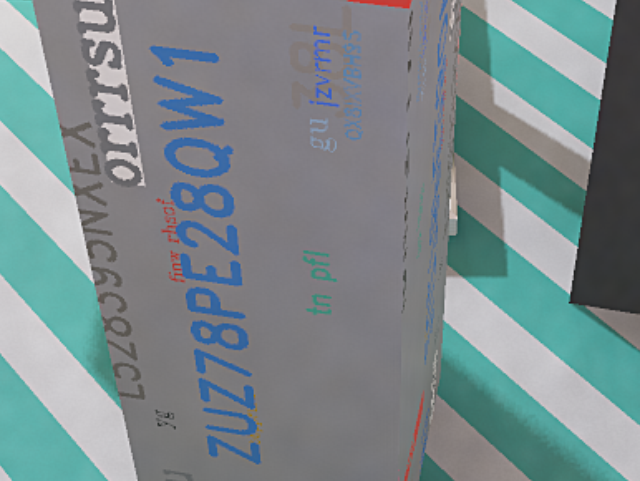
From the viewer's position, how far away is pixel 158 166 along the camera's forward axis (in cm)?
26.9

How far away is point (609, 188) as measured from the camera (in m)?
0.40

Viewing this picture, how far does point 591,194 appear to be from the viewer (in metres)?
0.40

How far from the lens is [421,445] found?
384 millimetres

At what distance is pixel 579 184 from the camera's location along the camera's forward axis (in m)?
0.47

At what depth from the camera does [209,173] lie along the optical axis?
10.52 inches

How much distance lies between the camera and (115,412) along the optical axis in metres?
0.41

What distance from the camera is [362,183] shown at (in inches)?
10.25
